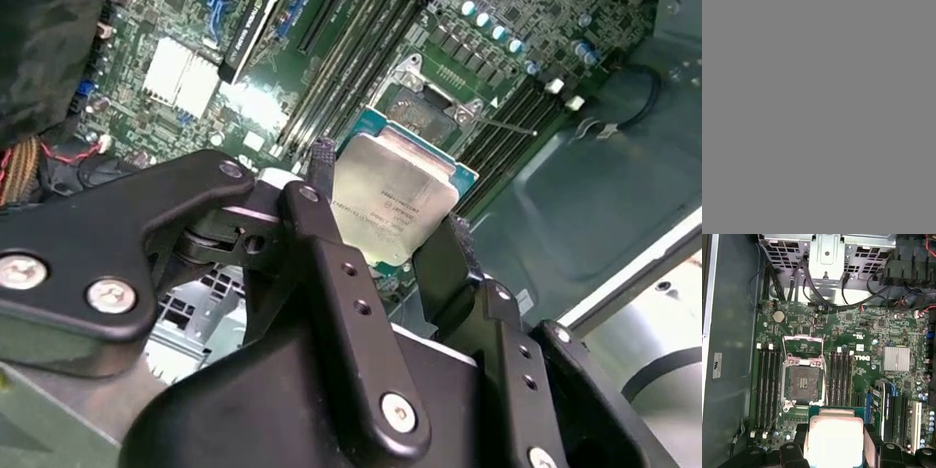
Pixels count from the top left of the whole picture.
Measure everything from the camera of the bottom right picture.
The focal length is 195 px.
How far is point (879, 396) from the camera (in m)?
0.280
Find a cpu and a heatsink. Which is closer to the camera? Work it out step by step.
Cpu: pixel (833, 437), depth: about 14.9 cm
Heatsink: pixel (896, 359), depth: about 33.3 cm
Depths: 14.9 < 33.3
Closer to the camera: cpu
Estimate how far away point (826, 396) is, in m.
0.335
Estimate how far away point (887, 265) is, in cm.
27.2
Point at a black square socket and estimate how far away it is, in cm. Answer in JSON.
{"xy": [802, 383], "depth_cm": 33.5}
